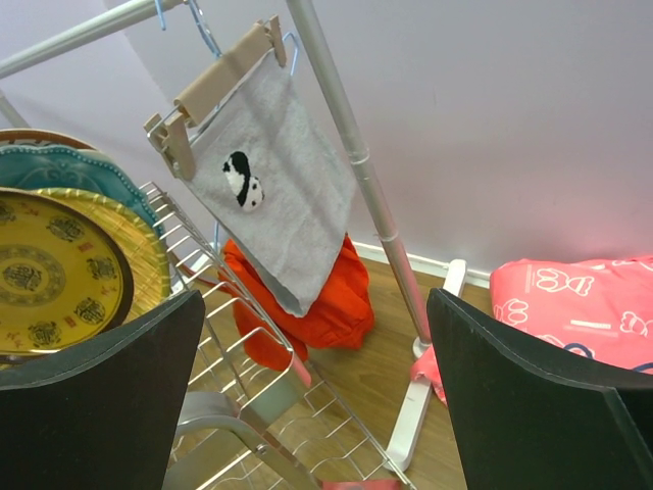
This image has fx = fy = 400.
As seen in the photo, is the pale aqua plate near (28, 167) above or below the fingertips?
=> Above
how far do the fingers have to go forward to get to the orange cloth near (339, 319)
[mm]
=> Approximately 215 millimetres
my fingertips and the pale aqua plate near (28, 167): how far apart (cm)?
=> Approximately 35.1 centimetres
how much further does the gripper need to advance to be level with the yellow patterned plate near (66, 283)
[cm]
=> Approximately 14.0 centimetres
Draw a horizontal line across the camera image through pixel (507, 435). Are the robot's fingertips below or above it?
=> Above
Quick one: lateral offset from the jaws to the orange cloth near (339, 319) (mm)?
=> 22 millimetres to the right
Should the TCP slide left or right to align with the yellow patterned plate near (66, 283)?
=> Left
